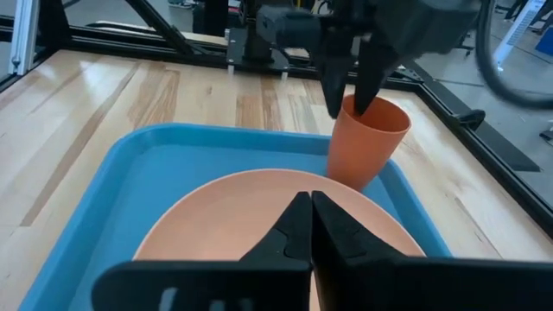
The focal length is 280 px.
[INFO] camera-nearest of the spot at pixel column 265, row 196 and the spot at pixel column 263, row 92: the spot at pixel column 265, row 196
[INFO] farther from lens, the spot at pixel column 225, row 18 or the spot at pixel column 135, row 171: the spot at pixel column 225, row 18
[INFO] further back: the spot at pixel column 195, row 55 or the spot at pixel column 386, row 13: the spot at pixel column 195, row 55
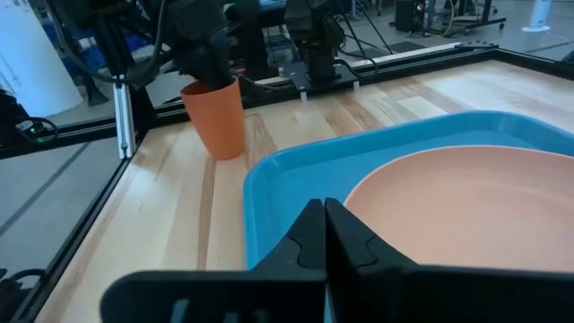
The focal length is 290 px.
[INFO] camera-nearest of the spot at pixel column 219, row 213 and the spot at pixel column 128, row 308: the spot at pixel column 128, row 308
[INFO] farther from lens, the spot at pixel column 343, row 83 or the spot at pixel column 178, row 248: the spot at pixel column 343, row 83
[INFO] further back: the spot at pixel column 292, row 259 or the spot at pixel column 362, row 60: the spot at pixel column 362, row 60
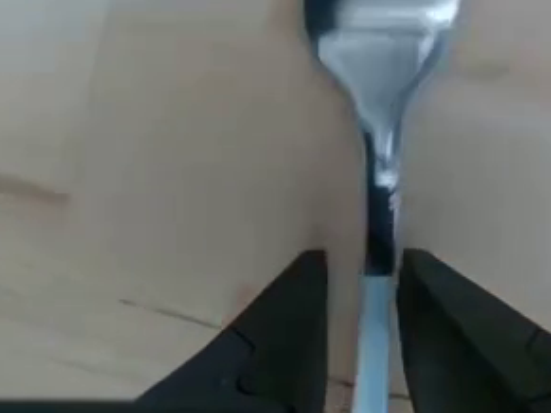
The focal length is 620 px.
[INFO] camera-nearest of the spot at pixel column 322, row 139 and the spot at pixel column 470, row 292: the spot at pixel column 470, row 292
